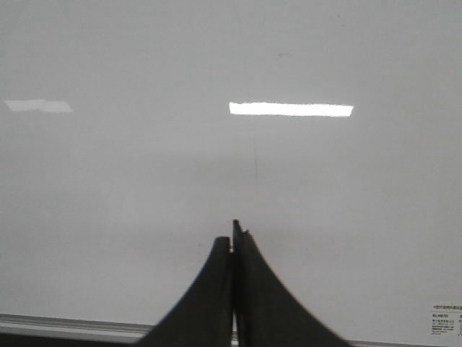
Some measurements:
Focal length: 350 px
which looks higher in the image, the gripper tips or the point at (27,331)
The gripper tips.

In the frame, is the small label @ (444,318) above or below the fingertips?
Below.

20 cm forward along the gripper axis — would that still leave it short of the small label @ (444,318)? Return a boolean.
false

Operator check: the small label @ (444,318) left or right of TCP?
Right.

